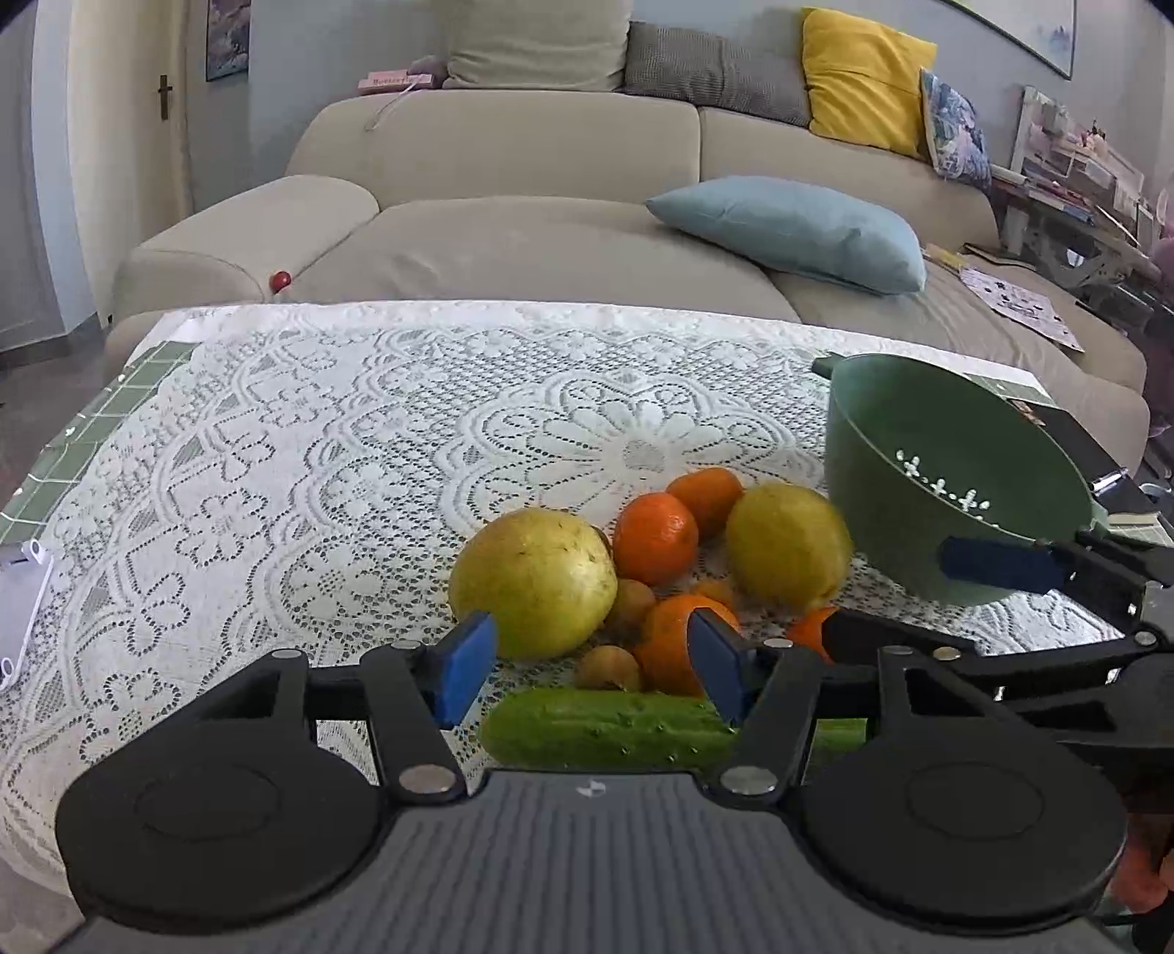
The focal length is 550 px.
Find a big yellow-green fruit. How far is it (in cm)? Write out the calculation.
Pixel: (540, 571)
Opposite edges: (477, 533), (593, 631)
Apparent span = √((593 − 477)² + (631 − 533)²) = 152 px
Physical span ≈ 6.2 cm
Distance from the camera = focal length × physical span ÷ apparent span = 550 × 6.2 ÷ 152 = 22.4 cm
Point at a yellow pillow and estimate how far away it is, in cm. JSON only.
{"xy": [862, 67], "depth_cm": 98.0}
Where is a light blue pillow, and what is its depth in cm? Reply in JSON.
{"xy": [789, 227], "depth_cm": 71.5}
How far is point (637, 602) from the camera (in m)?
0.240
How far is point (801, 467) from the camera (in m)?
0.370
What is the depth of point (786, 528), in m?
0.237
